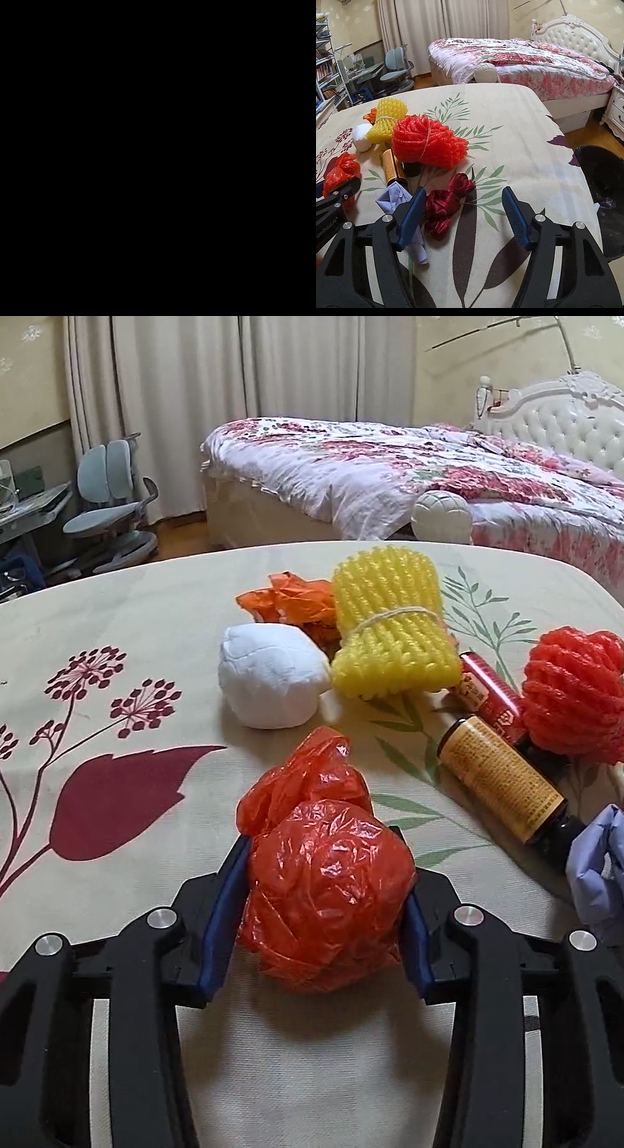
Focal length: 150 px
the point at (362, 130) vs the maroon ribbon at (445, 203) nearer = maroon ribbon at (445, 203)
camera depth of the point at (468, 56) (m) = 0.597
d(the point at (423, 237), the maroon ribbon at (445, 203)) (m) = 0.041
